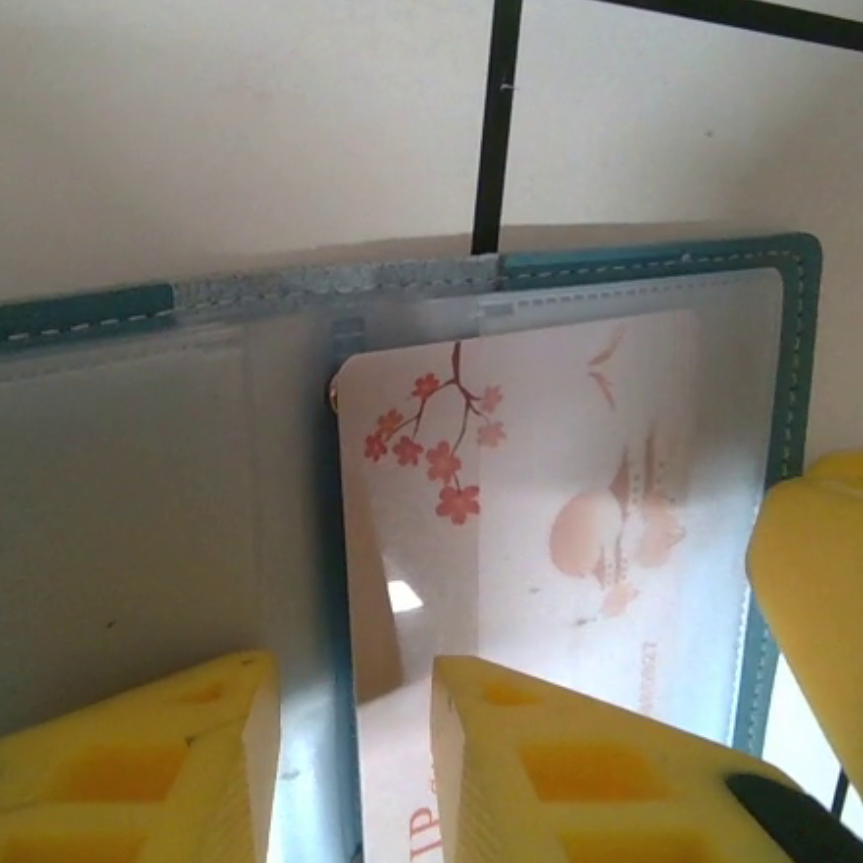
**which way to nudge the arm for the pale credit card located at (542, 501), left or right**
right

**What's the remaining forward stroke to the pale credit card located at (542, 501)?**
2.5 centimeters

